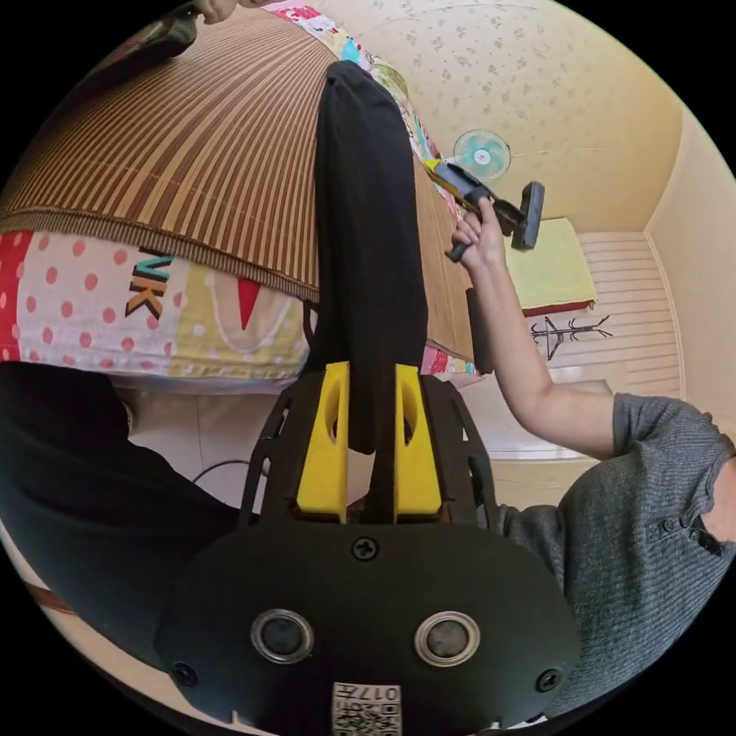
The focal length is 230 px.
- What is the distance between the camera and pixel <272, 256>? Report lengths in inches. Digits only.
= 9.1
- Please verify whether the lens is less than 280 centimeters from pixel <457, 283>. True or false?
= true
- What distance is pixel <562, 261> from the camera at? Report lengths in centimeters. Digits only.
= 221.7
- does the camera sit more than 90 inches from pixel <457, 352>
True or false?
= false
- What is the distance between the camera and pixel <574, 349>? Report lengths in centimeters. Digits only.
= 249.2
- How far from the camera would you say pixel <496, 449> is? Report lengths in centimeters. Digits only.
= 319.3
